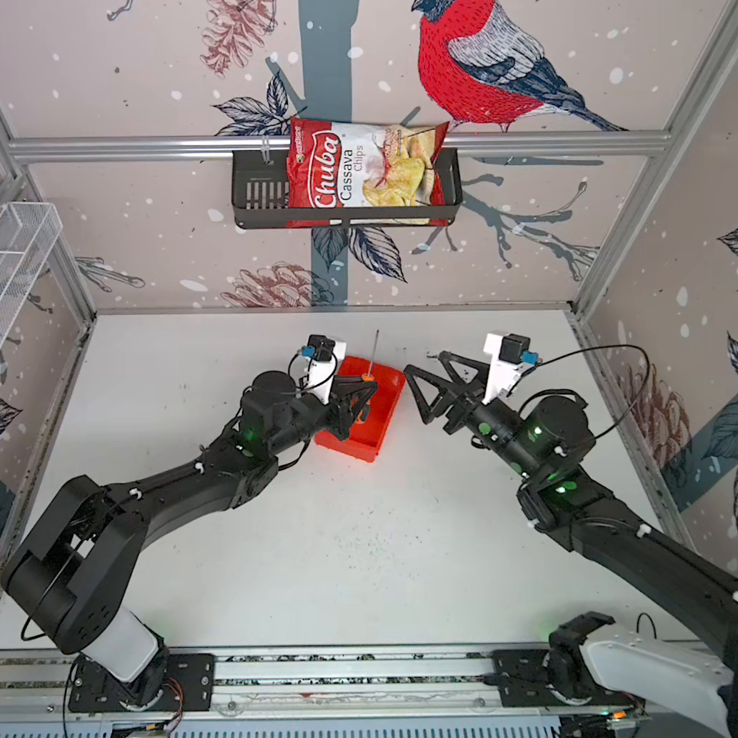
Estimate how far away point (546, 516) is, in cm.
60.1
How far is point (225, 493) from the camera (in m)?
0.60
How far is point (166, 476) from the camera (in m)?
0.56
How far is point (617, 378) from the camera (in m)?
1.14
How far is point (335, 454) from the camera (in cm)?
98.3
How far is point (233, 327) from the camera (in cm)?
126.5
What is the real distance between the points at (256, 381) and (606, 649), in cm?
52.3
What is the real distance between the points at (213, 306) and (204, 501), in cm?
75.6
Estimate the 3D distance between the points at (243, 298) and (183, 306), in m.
0.15
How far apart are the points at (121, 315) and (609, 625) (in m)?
1.12
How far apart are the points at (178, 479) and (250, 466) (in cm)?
11.0
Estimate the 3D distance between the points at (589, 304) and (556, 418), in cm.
77.7
